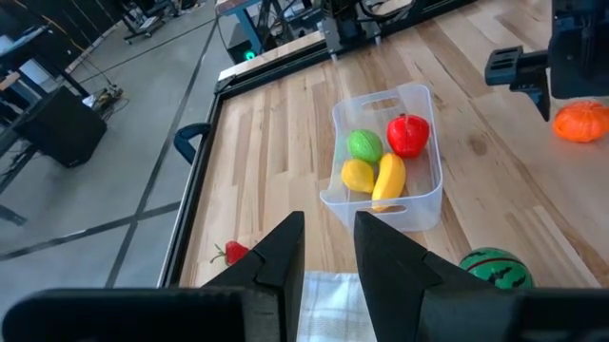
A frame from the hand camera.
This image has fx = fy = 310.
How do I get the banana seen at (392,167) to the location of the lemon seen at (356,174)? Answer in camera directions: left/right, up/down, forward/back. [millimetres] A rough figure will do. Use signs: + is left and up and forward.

[45, -9, 11]

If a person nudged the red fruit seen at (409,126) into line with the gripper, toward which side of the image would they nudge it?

left

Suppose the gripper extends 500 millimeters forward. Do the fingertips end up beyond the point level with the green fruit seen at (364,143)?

Yes

